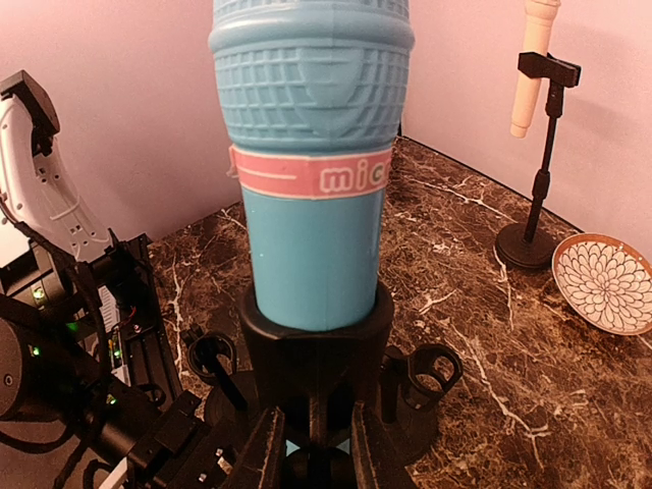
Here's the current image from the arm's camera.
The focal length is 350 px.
1. Can you estimate how far the surface at x=213, y=72 is from the surface at x=297, y=137, in centimetres? Digits only.
70.5
2. Distance of the surface at x=475, y=97 from the lens, in centimetres? Digits only.
65.0
3. How big is the depth gap between the surface at x=139, y=212 and the surface at x=318, y=159, in centimetres? Digits only.
65.6
4. Tell me if the surface at x=429, y=68 is beyond 40cm from the camera. Reply YES or NO.
YES
5. How much distance separates the camera from the surface at x=297, y=137, in centimetres? Digits only.
6.1
6. Find the depth of the surface at x=213, y=72. In centimetres, please. Digits only.
64.3
